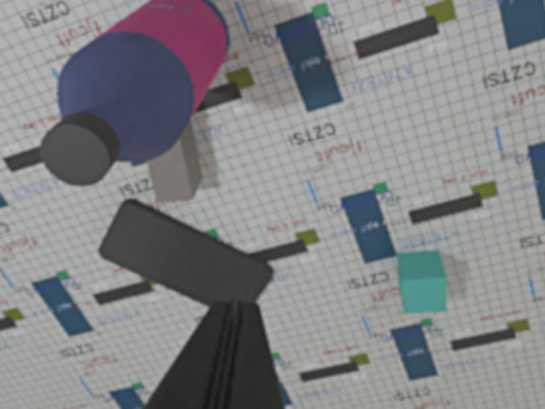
(1) How do I reposition the tool tip sideways and up or down so it's aimed at the bottle?
A) right 6.5 cm / up 1.3 cm
B) left 6.5 cm / up 1.3 cm
Solution: B
(2) How do I reposition the tool tip sideways and up or down so it's aimed at the surface at column 97, row 50?
A) right 8.6 cm / up 2.6 cm
B) left 8.6 cm / up 2.6 cm
C) right 8.6 cm / down 2.6 cm
D) left 8.6 cm / down 2.6 cm
Solution: B
(3) Determine if the block at column 177, row 171 is positioned left of the end effector.
A) Yes
B) No
Solution: A
(4) In the wrist camera, up or down from the end effector centerline, how far is the surface at column 324, row 16? [cm]
Solution: up 0.9 cm
(5) my fingertips and the phone: how far apart?
A) 202.9 cm
B) 113.2 cm
C) 63.2 cm
D) 35.3 cm
Solution: D
(6) From fingertips to the cube at column 421, row 282, what's the distance?
A) 32.8 cm
B) 50.9 cm
C) 13.7 cm
D) 21.2 cm
Solution: A
(7) I need the approach-axis distance from the fingertips to the block at column 177, row 171.
A) 14.0 cm
B) 24.6 cm
Solution: B
(8) How much approach distance remains between the fingertips and the bottle?
A) 13.1 cm
B) 22.1 cm
Solution: A
